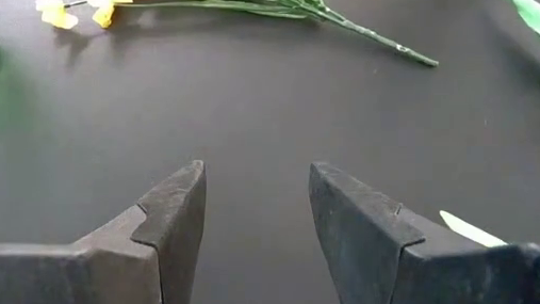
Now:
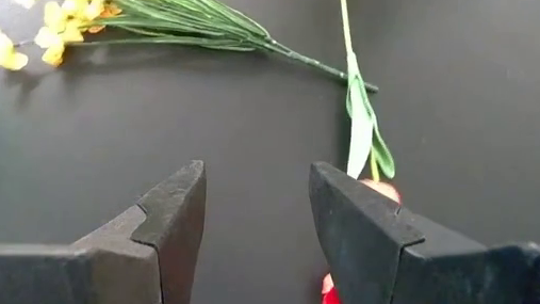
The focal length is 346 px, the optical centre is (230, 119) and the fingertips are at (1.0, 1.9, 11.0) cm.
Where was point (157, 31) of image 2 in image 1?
out of view
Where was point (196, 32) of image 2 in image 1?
out of view
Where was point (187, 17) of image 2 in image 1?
out of view
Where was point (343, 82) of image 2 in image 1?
[399, 55]
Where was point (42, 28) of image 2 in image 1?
out of view
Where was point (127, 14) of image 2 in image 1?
out of view
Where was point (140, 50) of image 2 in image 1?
[188, 14]
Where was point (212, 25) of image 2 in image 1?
out of view
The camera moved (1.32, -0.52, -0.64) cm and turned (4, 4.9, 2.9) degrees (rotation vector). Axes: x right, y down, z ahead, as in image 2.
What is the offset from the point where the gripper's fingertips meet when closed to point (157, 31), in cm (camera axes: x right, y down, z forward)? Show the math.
Match in image 1: out of view, so can't triangulate
Depth ~ 28.9 cm
Right of the camera = (x - centre x) * depth / focal length = (157 - 230) * 28.9 / 346 = -6.1 cm
Down from the camera = (y - centre y) * depth / focal length = (31 - 119) * 28.9 / 346 = -7.4 cm
Offset = (right, down, depth) - fingertips = (-6.1, -7.4, 28.9) - (1.0, 1.9, 11.0) = (-7.1, -9.3, 17.9) cm
If I closed now, would that point be between the fingertips? no
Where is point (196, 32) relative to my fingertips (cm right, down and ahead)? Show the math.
Match in image 1: out of view, so can't triangulate
Depth ~ 29.0 cm
Right of the camera = (x - centre x) * depth / focal length = (196 - 230) * 29.0 / 346 = -2.8 cm
Down from the camera = (y - centre y) * depth / focal length = (32 - 119) * 29.0 / 346 = -7.3 cm
Offset = (right, down, depth) - fingertips = (-2.8, -7.3, 29.0) - (1.0, 1.9, 11.0) = (-3.8, -9.2, 18.0) cm
If I closed now, would that point be between the fingertips? no
